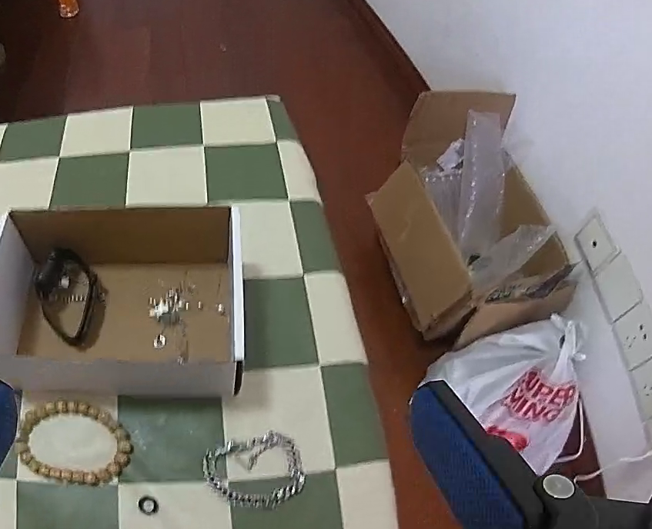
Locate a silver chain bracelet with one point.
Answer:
(255,470)

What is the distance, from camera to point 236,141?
18.81 inches

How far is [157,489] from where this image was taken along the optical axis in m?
0.286

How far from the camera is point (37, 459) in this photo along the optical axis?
10.72 inches

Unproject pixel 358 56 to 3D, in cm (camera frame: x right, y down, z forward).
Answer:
(12.9, -66.3, 143.3)

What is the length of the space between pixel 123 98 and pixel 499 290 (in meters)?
1.039

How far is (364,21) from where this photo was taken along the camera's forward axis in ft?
5.054

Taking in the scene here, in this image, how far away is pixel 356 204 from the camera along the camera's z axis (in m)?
1.073

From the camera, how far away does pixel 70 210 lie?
1.023 ft

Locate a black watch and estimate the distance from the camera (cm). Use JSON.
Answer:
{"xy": [68, 291], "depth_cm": 34.7}

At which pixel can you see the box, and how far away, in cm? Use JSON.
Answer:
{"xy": [112, 299], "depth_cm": 35.5}

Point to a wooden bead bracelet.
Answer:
(75, 443)

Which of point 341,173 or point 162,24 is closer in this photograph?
point 341,173

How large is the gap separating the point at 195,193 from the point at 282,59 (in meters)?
1.074

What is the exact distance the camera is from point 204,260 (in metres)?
0.387

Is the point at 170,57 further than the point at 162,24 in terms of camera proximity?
No

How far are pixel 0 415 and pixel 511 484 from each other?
10.5cm

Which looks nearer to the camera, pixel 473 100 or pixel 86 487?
pixel 86 487

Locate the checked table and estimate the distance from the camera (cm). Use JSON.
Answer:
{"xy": [93, 157], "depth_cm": 43.4}

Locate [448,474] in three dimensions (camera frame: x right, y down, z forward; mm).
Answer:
(28, 45, 93)

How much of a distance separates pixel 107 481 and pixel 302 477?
13.7 centimetres

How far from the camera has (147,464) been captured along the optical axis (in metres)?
0.294
